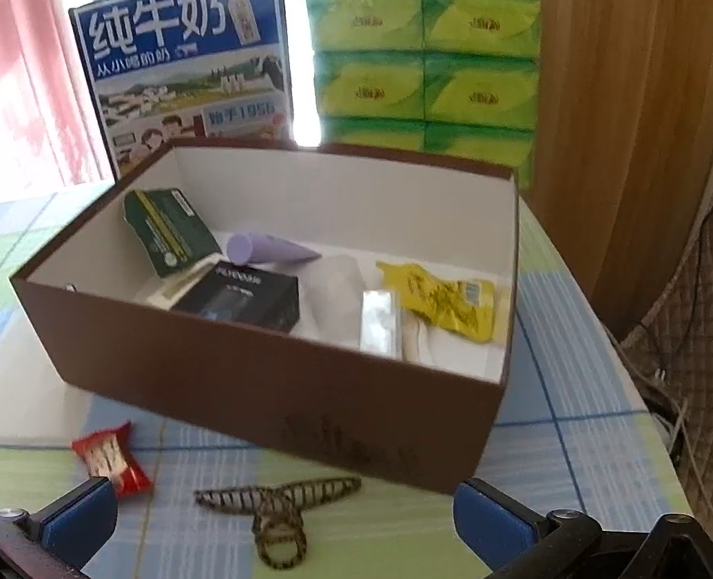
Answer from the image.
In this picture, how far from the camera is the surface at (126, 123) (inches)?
Roughly 20.6in.
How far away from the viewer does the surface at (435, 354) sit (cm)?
Estimated at 41.7cm.
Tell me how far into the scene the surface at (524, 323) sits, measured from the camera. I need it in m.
It's 0.451m away.
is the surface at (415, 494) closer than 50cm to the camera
Yep.
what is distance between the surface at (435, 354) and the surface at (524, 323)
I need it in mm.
About 97mm apart.
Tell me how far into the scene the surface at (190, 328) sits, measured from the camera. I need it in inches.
I'd say 11.2in.
